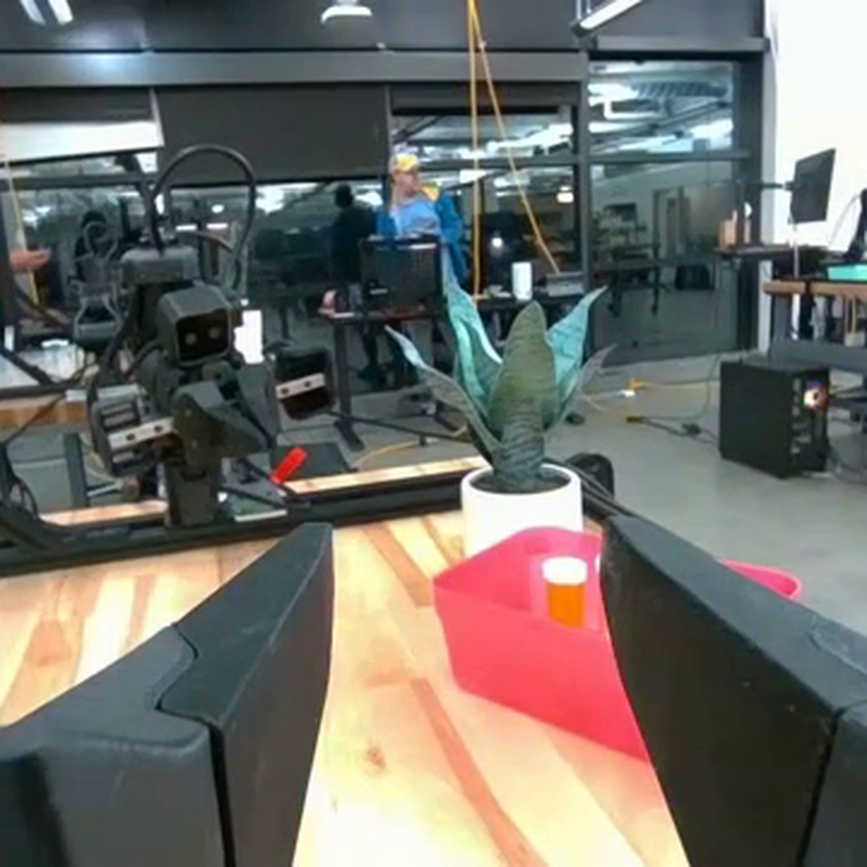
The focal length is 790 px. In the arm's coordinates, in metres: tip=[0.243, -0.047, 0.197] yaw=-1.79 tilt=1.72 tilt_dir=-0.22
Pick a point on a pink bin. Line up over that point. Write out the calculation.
Pink bin: at (535, 663)
Going straight down, the gripper lands: below the picture
Offset right in the picture ≈ 0.050 m
Offset up in the picture ≈ 0.293 m
Picture right, in the arm's axes = (cos(yaw), sin(yaw)) = (cos(-1.79), sin(-1.79)) = (-0.217, -0.976)
Picture up, in the arm's axes = (-sin(yaw), cos(yaw)) = (0.976, -0.217)
Move = offset right × picture right + offset up × picture up = 0.050 × (-0.217, -0.976) + 0.293 × (0.976, -0.217) = (0.275, -0.112) m
New position = tip + move = (0.243, -0.047) + (0.275, -0.112) = (0.518, -0.159) m
Length of the move = √(0.275² + (-0.112)²) = 0.297 m
Lined up already (within 0.02 m)? 0.297 ≥ 0.02, so no
